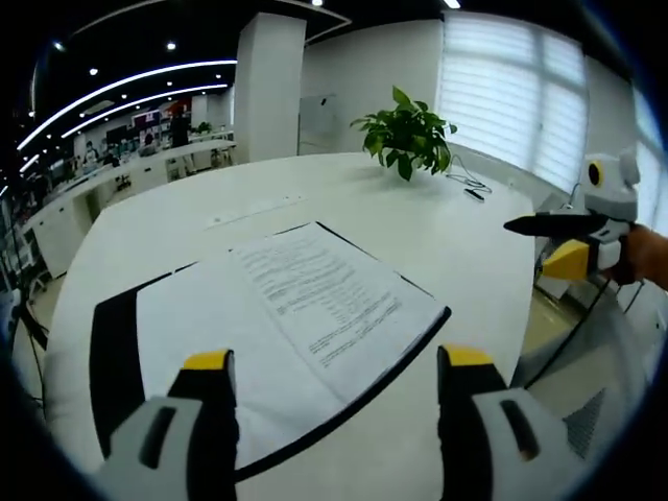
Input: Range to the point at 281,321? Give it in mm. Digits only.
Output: 235
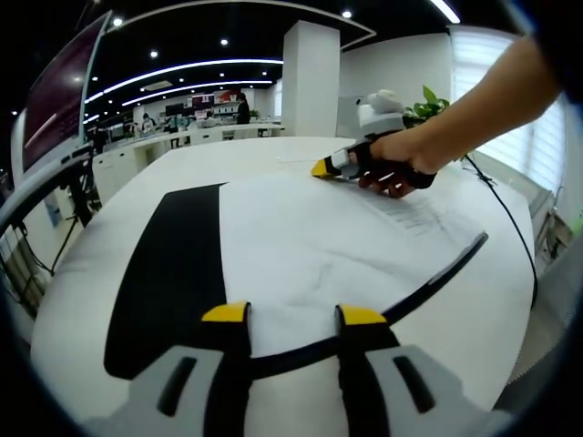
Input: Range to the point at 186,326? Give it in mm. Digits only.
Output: 101
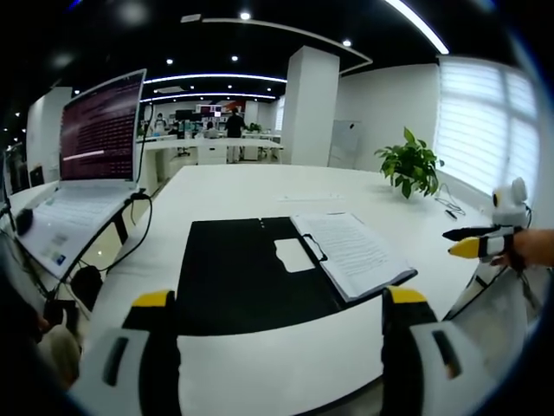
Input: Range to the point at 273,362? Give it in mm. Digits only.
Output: 165
